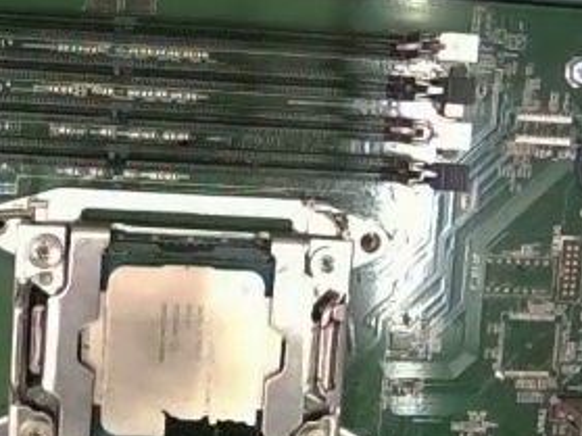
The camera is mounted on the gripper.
Query: Distance of the cpu at (186, 345) from the lens? Tell me briefly.
Result: Somewhere near 207 millimeters.
Query: For this image, determine the depth of pixel (97, 293). Answer in a sentence.
Result: Its depth is about 200 millimeters.
Query: Am I right that the motherboard at (497, 278) is closer to the camera than the metal-framed socket at (44, 338), or not?
Result: No
Query: Less than 100 millimeters between the lens and pixel (361, 190)?
Result: No
Query: Is distance camera to pixel (165, 288) smaller than 120 millimeters?
Result: No
Query: What's the camera depth reading for pixel (234, 201)? Tell me briefly.
Result: Approximately 210 millimeters.
